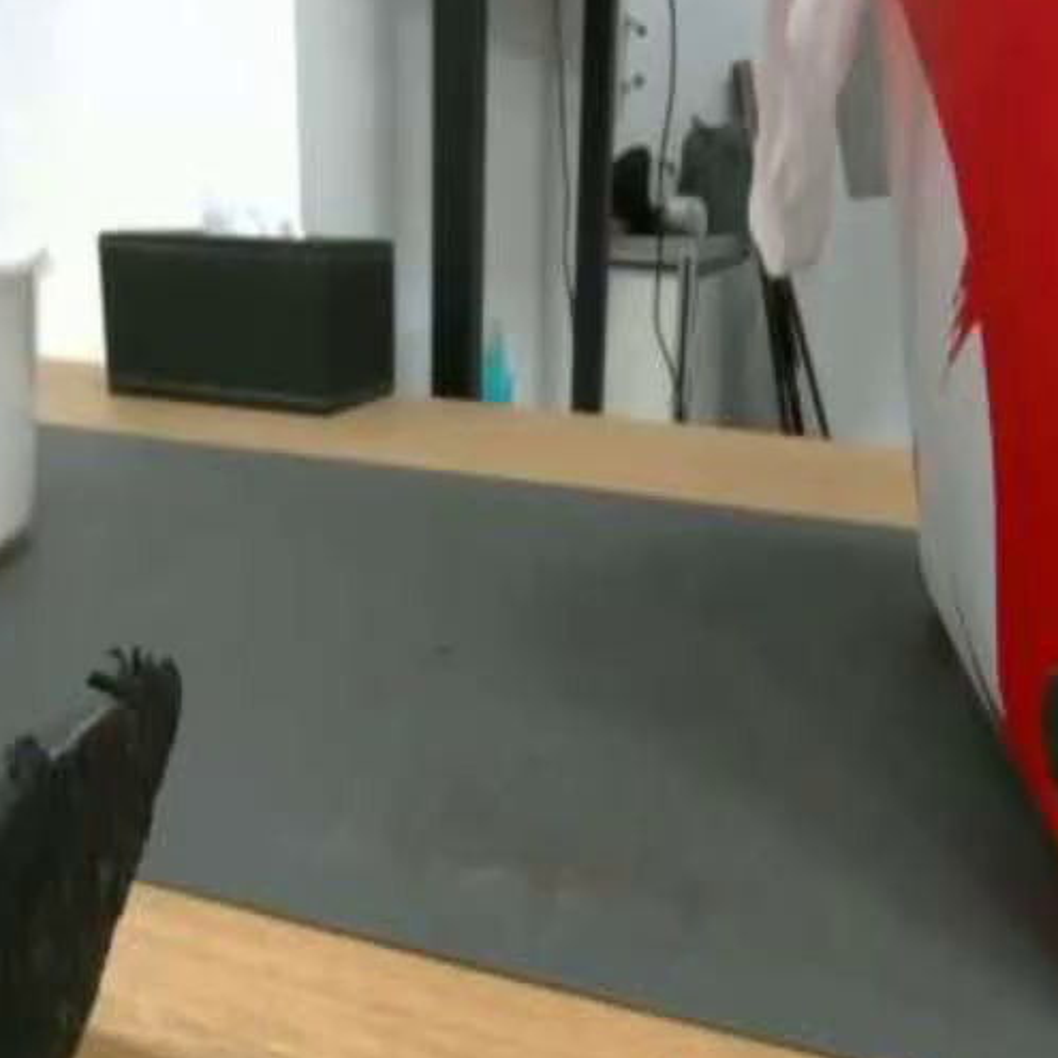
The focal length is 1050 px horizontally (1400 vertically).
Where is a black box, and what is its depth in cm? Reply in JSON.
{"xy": [231, 321], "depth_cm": 80.4}
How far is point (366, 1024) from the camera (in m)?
0.243
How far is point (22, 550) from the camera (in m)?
0.503
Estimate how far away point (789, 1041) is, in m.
0.239
